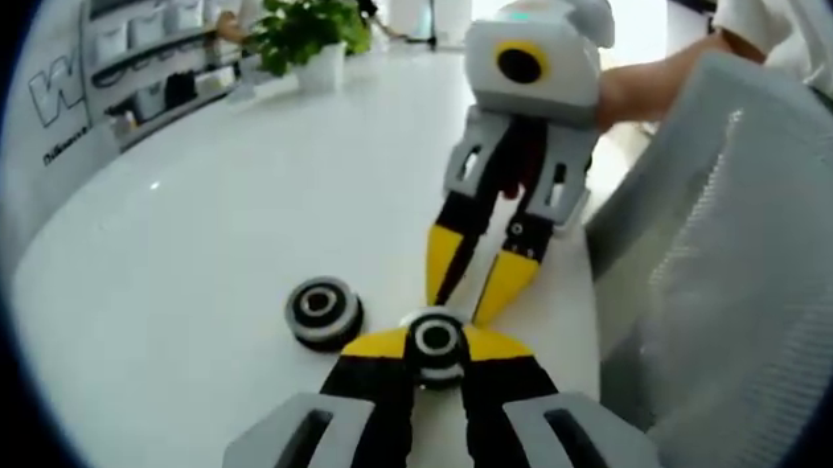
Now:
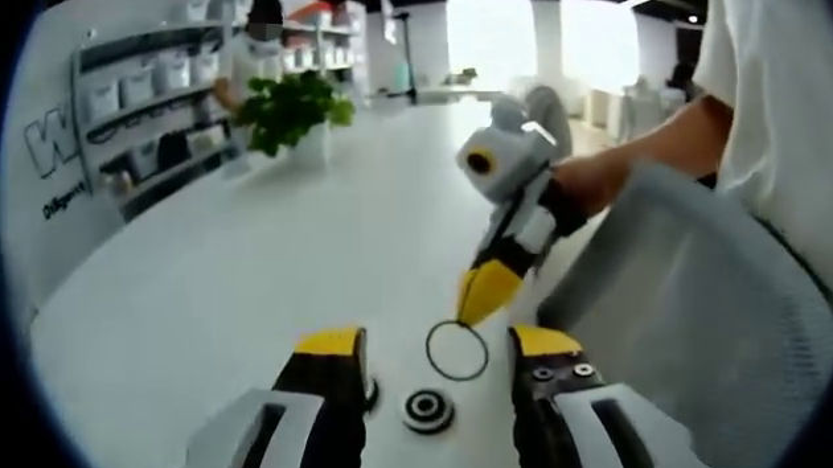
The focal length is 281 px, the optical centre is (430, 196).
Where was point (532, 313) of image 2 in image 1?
[576, 233]
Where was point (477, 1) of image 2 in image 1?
out of view
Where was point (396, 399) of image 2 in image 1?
[388, 329]
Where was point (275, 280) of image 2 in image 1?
[259, 181]
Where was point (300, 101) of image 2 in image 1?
[315, 18]
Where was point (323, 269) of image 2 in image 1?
[317, 169]
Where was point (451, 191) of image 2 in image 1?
hidden
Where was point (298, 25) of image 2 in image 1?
out of view
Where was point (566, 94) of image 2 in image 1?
hidden
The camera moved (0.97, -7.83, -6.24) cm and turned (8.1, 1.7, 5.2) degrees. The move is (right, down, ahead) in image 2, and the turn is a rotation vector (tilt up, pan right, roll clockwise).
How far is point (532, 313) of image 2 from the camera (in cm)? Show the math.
In image 1: (576, 233)
Lens distortion: too large to triangulate
Estimated depth ~ 27.5 cm
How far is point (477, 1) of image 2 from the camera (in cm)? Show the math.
In image 1: out of view, so can't triangulate
Estimated depth ~ 427.4 cm
